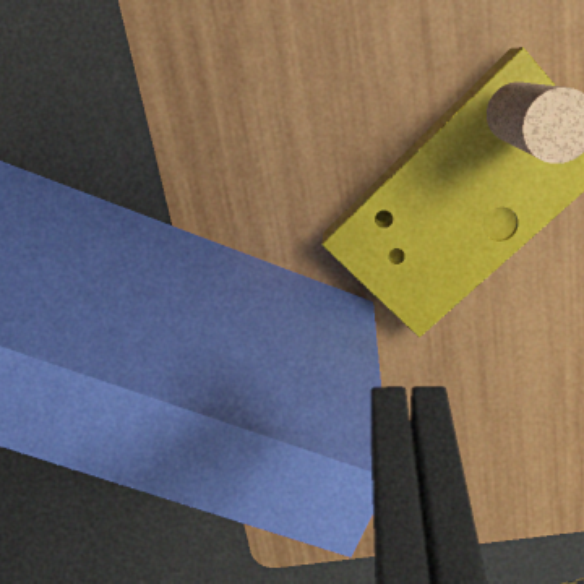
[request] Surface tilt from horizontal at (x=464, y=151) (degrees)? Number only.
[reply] 0
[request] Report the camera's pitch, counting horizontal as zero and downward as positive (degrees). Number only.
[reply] 70
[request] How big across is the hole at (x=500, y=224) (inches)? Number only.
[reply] 0.7
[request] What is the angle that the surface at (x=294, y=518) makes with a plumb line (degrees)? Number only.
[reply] 90
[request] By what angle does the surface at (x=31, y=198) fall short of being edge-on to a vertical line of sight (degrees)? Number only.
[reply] 0
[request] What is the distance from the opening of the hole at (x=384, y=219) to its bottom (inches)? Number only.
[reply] 0.6
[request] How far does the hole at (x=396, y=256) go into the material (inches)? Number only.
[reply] 0.4
